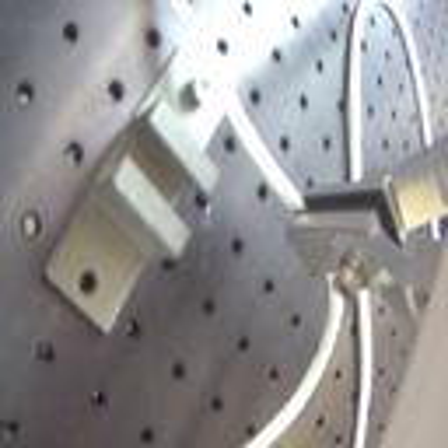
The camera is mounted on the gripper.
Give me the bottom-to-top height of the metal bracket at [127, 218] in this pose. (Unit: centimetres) about 2.9 cm
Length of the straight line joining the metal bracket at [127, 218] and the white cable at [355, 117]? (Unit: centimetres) about 15.8 cm
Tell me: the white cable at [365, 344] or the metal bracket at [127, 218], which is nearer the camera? the metal bracket
